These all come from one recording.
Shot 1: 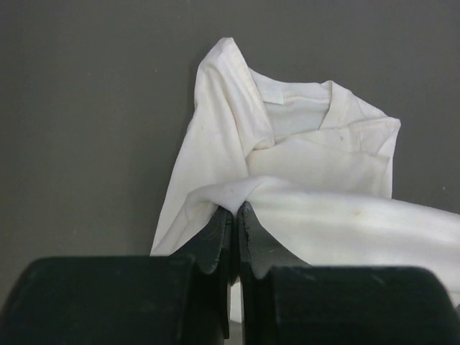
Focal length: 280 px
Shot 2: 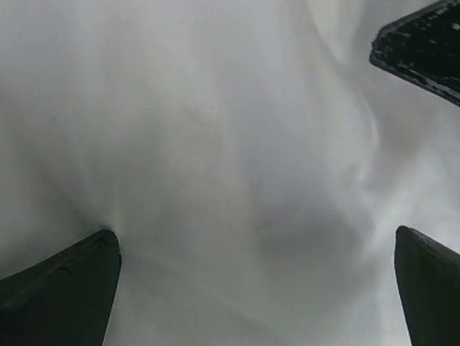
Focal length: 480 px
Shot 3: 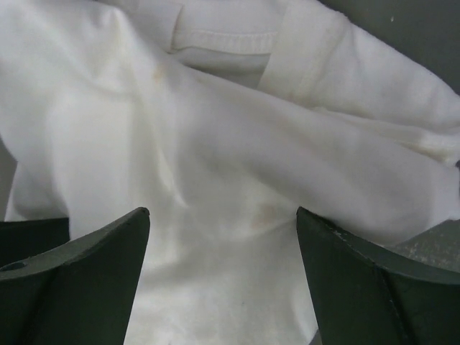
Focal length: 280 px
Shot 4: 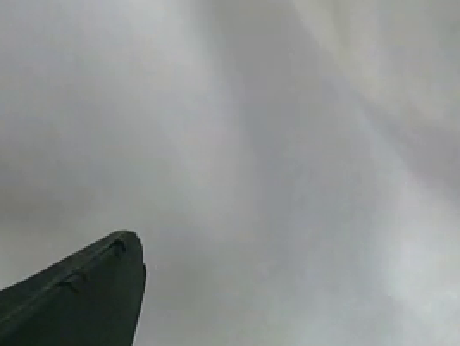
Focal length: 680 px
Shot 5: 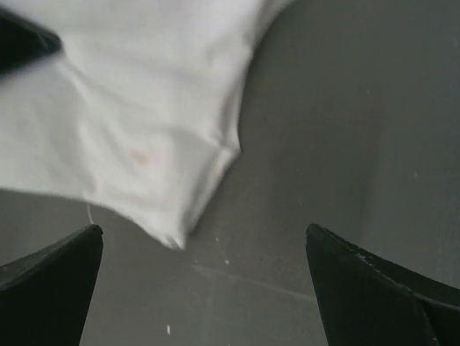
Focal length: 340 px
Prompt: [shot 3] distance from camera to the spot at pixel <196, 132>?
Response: 14.0 centimetres

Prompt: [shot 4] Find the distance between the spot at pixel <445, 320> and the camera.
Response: 20.5 centimetres

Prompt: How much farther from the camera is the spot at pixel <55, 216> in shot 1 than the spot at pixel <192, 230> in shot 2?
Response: 9.3 centimetres

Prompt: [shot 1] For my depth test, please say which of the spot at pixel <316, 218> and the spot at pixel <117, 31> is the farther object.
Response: The spot at pixel <117, 31>

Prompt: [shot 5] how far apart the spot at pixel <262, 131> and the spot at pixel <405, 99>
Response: 10.4 centimetres

